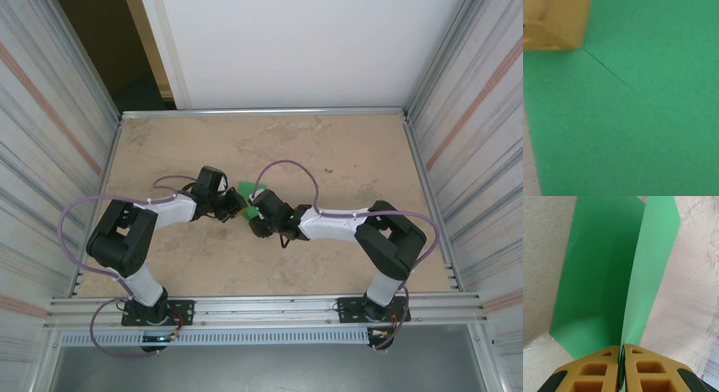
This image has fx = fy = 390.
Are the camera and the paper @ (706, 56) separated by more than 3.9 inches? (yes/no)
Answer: Yes.
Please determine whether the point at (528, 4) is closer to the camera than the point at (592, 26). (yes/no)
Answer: Yes.
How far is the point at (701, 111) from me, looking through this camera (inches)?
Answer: Around 5.1 inches.
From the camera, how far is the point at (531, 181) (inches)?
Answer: The camera is 5.0 inches from the point at (531, 181).
